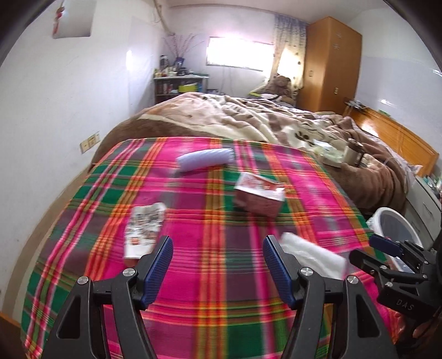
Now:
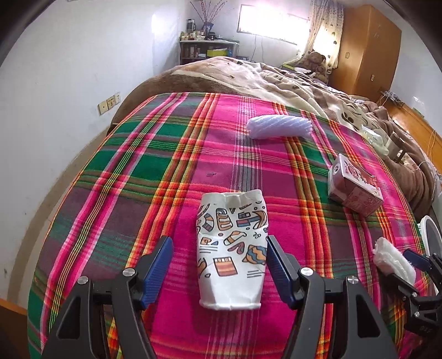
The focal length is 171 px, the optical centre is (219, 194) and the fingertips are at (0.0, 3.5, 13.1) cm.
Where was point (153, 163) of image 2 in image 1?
[113, 194]
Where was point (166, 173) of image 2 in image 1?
[120, 199]
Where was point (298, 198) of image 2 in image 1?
[204, 209]
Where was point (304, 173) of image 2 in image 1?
[215, 191]
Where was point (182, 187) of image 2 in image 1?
[128, 206]
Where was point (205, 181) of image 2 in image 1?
[141, 202]
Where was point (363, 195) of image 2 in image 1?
[260, 199]
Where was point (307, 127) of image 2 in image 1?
[227, 156]
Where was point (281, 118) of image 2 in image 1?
[203, 153]
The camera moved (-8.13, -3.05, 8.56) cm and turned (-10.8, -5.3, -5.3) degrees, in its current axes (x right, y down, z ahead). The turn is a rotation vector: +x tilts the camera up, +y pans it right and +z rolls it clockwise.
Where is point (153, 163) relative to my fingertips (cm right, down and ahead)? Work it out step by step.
Same point in image 1: (113, 194)
Lens distortion: too large to triangulate
Depth by eye ≈ 17.4 cm
Right of the camera ≈ -7.2 cm
Down from the camera ≈ -3.3 cm
Offset = (right, down, depth) − fingertips = (-7.2, -3.3, 17.4) − (0.0, 3.5, 13.1) = (-7.2, -6.8, 4.3) cm
Between the fingers? no
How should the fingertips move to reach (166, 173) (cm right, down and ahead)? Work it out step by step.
Same point in image 1: (120, 199)
Lens distortion: too large to triangulate
Depth by eye ≈ 16.7 cm
Right of the camera = (x − centre x) × depth / focal length = (166 − 219) × 16.7 / 171 = -5.2 cm
Down from the camera = (y − centre y) × depth / focal length = (173 − 194) × 16.7 / 171 = -2.1 cm
Offset = (right, down, depth) − fingertips = (-5.2, -2.1, 16.7) − (0.0, 3.5, 13.1) = (-5.2, -5.6, 3.6) cm
Between the fingers? no
